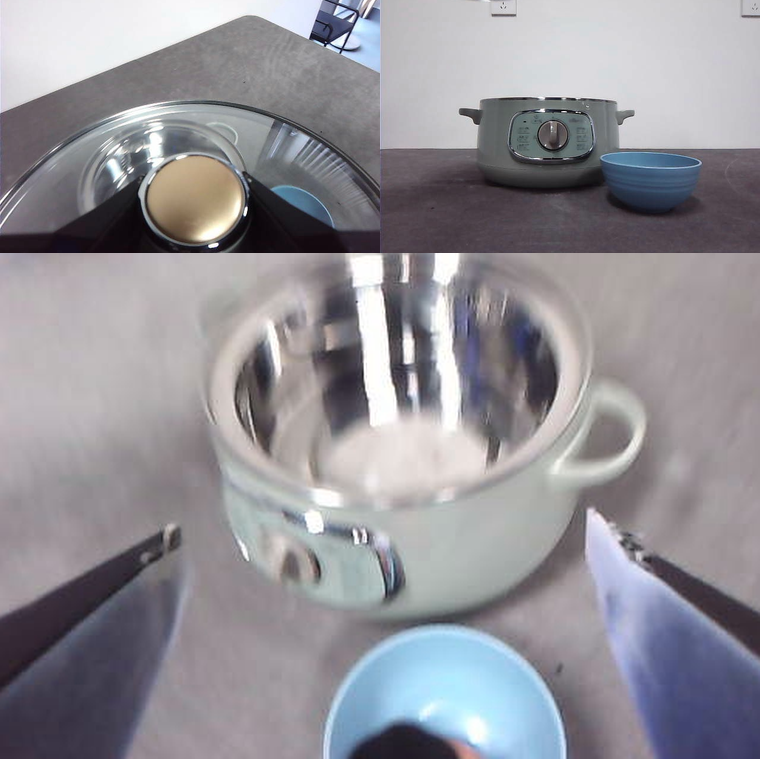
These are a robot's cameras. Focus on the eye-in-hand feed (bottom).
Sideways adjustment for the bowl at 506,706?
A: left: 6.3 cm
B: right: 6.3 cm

B

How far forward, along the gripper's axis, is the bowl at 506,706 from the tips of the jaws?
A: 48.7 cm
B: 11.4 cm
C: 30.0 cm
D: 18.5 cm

D

